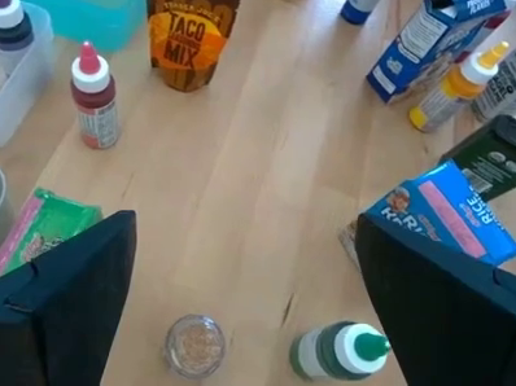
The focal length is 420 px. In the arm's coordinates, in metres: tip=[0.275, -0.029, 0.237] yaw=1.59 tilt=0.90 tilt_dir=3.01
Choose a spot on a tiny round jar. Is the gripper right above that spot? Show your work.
Tiny round jar: at (196, 341)
Going straight down, the gripper lands at: (167, 336)
Offset right in the picture: about 0.019 m
Offset up in the picture: about -0.003 m
Picture right, in the arm's axes = (cos(yaw), sin(yaw)) = (cos(1.59), sin(1.59)) = (-0.019, 1.000)
Picture up, in the arm's axes = (-sin(yaw), cos(yaw)) = (-1.000, -0.019)
Move = offset right * picture right + offset up * picture up = 0.019 * (-0.019, 1.000) + (-0.003) * (-1.000, -0.019) = (0.003, 0.019) m
New position = tip + move = (0.275, -0.029) + (0.003, 0.019) = (0.278, -0.010) m
Length of the move = sqrt(0.003^2 + 0.019^2) = 0.019 m
Lined up (within 0.02 m)? 0.019 < 0.02, so yes
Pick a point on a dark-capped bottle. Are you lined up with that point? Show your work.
Dark-capped bottle: at (5, 16)
Going straight down, the gripper lands at: (167, 336)
Offset right in the picture: about -0.144 m
Offset up in the picture: about 0.223 m
Picture right, in the arm's axes = (cos(yaw), sin(yaw)) = (cos(1.59), sin(1.59)) = (-0.019, 1.000)
Picture up, in the arm's axes = (-sin(yaw), cos(yaw)) = (-1.000, -0.019)
Move = offset right * picture right + offset up * picture up = -0.144 * (-0.019, 1.000) + 0.223 * (-1.000, -0.019) = (-0.220, -0.148) m
New position = tip + move = (0.275, -0.029) + (-0.220, -0.148) = (0.055, -0.177) m
Length of the move = sqrt((-0.220)^2 + (-0.148)^2) = 0.265 m
Lined up (within 0.02 m)? 0.265 >= 0.02, so no
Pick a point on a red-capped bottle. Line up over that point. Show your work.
Red-capped bottle: at (92, 102)
Going straight down, the gripper lands at: (167, 336)
Offset right in the picture: about -0.069 m
Offset up in the picture: about 0.163 m
Picture right, in the arm's axes = (cos(yaw), sin(yaw)) = (cos(1.59), sin(1.59)) = (-0.019, 1.000)
Picture up, in the arm's axes = (-sin(yaw), cos(yaw)) = (-1.000, -0.019)
Move = offset right * picture right + offset up * picture up = -0.069 * (-0.019, 1.000) + 0.163 * (-1.000, -0.019) = (-0.162, -0.072) m
New position = tip + move = (0.275, -0.029) + (-0.162, -0.072) = (0.113, -0.101) m
Length of the move = sqrt((-0.162)^2 + (-0.072)^2) = 0.177 m
Already lined up (within 0.02 m)? 0.177 >= 0.02, so no
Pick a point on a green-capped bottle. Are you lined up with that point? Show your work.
Green-capped bottle: at (339, 354)
Going straight down, the gripper lands at: (167, 336)
Offset right in the picture: about 0.102 m
Offset up in the picture: about -0.013 m
Picture right, in the arm's axes = (cos(yaw), sin(yaw)) = (cos(1.59), sin(1.59)) = (-0.019, 1.000)
Picture up, in the arm's axes = (-sin(yaw), cos(yaw)) = (-1.000, -0.019)
Move = offset right * picture right + offset up * picture up = 0.102 * (-0.019, 1.000) + (-0.013) * (-1.000, -0.019) = (0.011, 0.102) m
New position = tip + move = (0.275, -0.029) + (0.011, 0.102) = (0.286, 0.073) m
Length of the move = sqrt(0.011^2 + 0.102^2) = 0.103 m
Lined up (within 0.02 m)? 0.103 >= 0.02, so no
